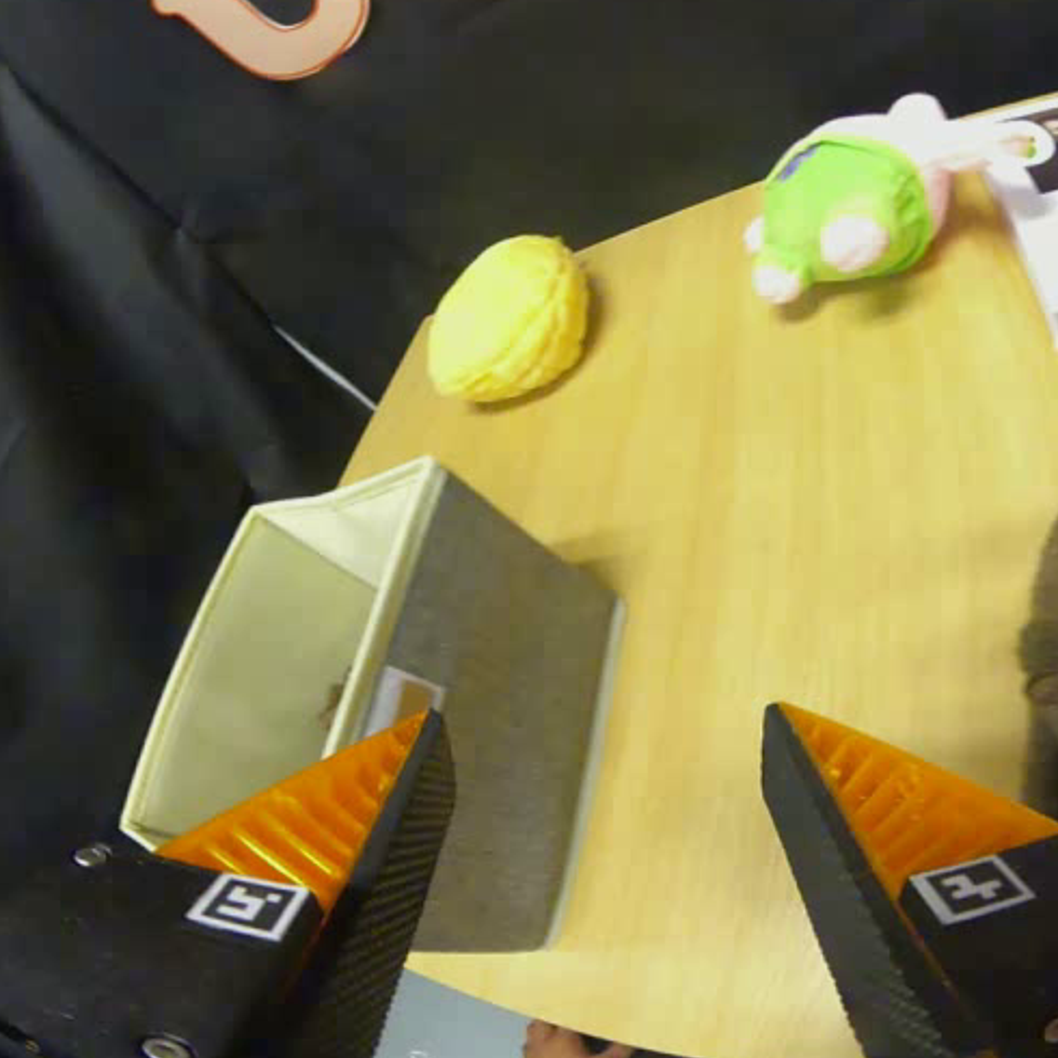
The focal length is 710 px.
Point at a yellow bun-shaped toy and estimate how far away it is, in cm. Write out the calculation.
Location: (506, 331)
Opposite edges: (435, 319), (586, 319)
Span in pixels = 586 - 435 = 151 px
Actual span ≈ 13.0 cm
Distance from the camera = focal length × actual span / span in pixels = 710 × 13.0 / 151 = 61.1 cm
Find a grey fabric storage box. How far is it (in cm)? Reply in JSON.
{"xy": [391, 601], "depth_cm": 25.7}
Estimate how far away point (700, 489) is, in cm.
44.0
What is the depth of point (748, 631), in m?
0.35
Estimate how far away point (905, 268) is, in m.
0.46
